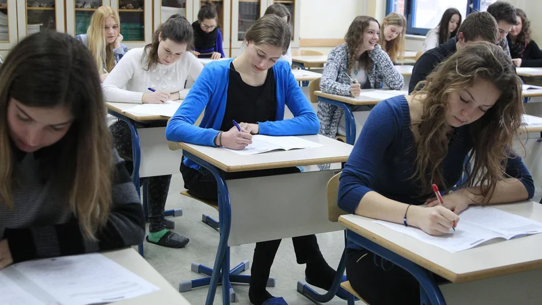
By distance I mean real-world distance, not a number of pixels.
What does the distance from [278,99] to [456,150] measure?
1.00 meters

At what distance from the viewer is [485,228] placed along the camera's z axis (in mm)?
1452

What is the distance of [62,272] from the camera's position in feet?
3.61

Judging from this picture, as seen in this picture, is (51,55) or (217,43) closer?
(51,55)

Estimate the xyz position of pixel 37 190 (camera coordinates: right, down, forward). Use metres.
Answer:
(-0.46, 0.07, 1.16)

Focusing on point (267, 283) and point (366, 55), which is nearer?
point (267, 283)

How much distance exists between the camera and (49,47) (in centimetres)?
104

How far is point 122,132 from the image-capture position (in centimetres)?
300

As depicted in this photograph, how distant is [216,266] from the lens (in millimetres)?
2068

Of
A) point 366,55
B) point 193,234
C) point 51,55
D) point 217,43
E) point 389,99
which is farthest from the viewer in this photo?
point 217,43

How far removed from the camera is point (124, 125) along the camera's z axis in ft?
9.89

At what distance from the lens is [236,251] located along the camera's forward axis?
2.93 m

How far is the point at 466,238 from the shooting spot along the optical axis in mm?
1368

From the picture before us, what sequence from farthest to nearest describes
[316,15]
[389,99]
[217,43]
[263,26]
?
[316,15] > [217,43] > [263,26] > [389,99]

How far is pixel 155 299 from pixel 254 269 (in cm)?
131

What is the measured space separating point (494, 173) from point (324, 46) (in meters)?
6.17

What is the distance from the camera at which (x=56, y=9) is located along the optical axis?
5.82 meters

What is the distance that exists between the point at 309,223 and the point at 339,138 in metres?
1.66

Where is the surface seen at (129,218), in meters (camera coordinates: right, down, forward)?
(-0.30, 0.14, 1.25)

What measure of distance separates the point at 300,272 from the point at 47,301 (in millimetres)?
1819

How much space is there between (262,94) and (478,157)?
3.45ft

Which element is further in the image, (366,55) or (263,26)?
(366,55)

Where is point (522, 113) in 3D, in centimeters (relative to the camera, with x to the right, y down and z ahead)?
(70, -11, 165)
